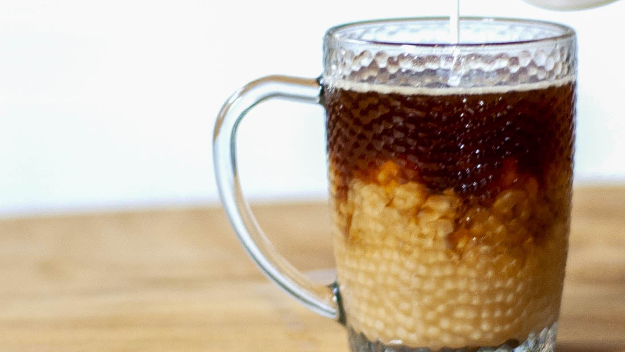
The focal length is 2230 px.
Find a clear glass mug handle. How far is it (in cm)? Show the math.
Pixel: (239, 203)
Edge pixels: (242, 90), (317, 314)
Size in pixels = sqrt((317 - 242)**2 + (314 - 90)**2) = 236 px
Real size ~ 7.1 cm
Depth = focal length * real size / size in pixels = 2230 * 7.1 / 236 = 67.1 cm
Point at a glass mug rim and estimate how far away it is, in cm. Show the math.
Pixel: (445, 42)
Edge pixels: (325, 33), (575, 33)
Size in pixels = 575 - 325 = 250 px
Real size ~ 7.6 cm
Depth = focal length * real size / size in pixels = 2230 * 7.6 / 250 = 67.8 cm
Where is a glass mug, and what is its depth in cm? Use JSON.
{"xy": [434, 189], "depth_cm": 63.2}
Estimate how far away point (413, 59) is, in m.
0.638
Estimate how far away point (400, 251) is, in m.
0.638
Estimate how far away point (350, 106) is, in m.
0.648
